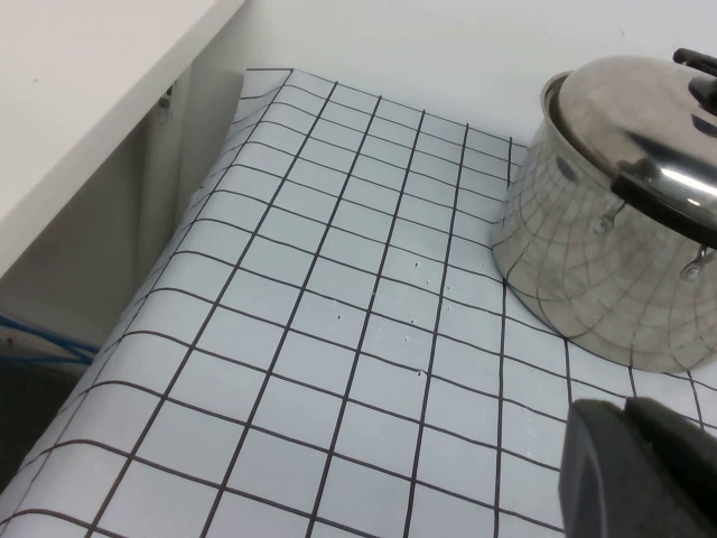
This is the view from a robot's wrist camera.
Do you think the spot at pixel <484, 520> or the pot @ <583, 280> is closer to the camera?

The spot at pixel <484, 520>.

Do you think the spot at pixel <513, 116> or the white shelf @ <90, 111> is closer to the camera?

The white shelf @ <90, 111>.

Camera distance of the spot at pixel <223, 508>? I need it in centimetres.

36.5 cm.

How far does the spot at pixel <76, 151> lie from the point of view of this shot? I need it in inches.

17.9 in.

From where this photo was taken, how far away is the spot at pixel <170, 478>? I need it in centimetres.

36.9 cm.

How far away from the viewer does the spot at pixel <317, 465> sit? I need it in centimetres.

40.3 cm.

